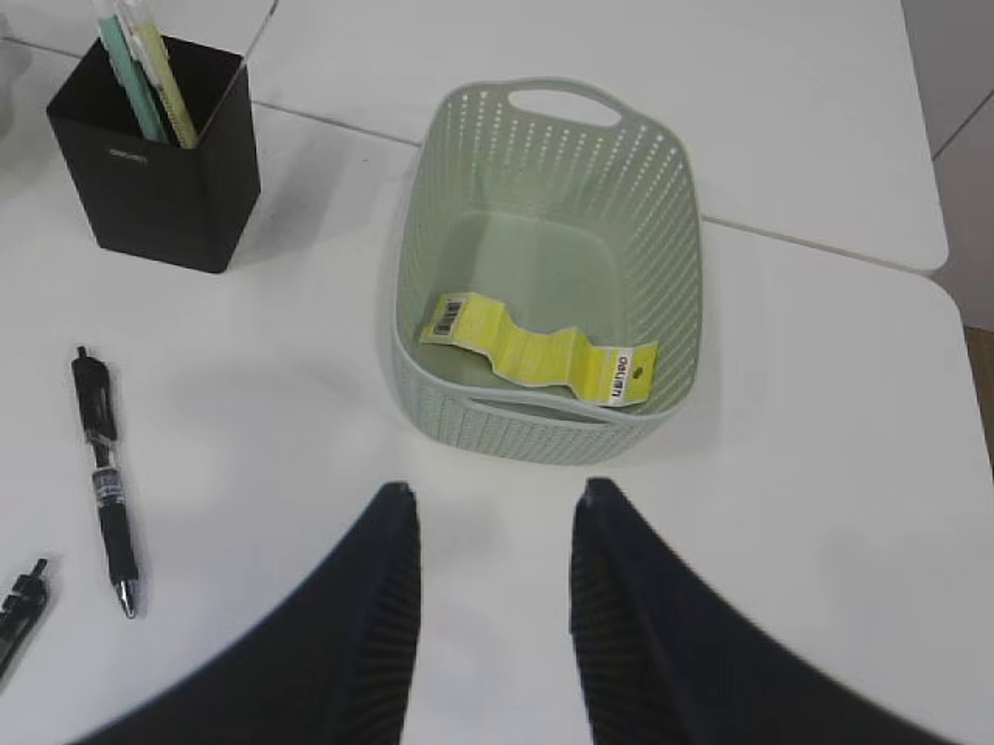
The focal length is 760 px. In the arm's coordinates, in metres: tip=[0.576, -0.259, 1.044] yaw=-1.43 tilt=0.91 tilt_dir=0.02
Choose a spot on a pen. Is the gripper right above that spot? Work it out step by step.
Pen: pixel (90, 376)
Going straight down, the gripper lands at: (397, 657)
Offset right in the picture ≈ -0.162 m
Offset up in the picture ≈ 0.135 m
Picture right, in the arm's axes = (cos(yaw), sin(yaw)) = (cos(-1.43), sin(-1.43)) = (0.140, -0.990)
Picture up, in the arm's axes = (-sin(yaw), cos(yaw)) = (0.990, 0.140)
Move = offset right × picture right + offset up × picture up = -0.162 × (0.140, -0.990) + 0.135 × (0.990, 0.140) = (0.111, 0.179) m
Goal = tip + move = (0.576, -0.259) + (0.111, 0.179) = (0.687, -0.080) m
Length of the move = √(0.111² + 0.179²) = 0.211 m
Lined up (within 0.02 m)? 0.211 ≥ 0.02, so no
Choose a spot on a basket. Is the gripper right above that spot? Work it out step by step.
Basket: pixel (550, 216)
Going straight down, the gripper lands at: (397, 657)
Offset right in the picture ≈ 0.090 m
Offset up in the picture ≈ 0.274 m
Picture right, in the arm's axes = (cos(yaw), sin(yaw)) = (cos(-1.43), sin(-1.43)) = (0.140, -0.990)
Picture up, in the arm's axes = (-sin(yaw), cos(yaw)) = (0.990, 0.140)
Move = offset right × picture right + offset up × picture up = 0.090 × (0.140, -0.990) + 0.274 × (0.990, 0.140) = (0.284, -0.051) m
Goal = tip + move = (0.576, -0.259) + (0.284, -0.051) = (0.860, -0.310) m
Length of the move = √(0.284² + (-0.051)²) = 0.289 m
Lined up (within 0.02 m)? 0.289 ≥ 0.02, so no
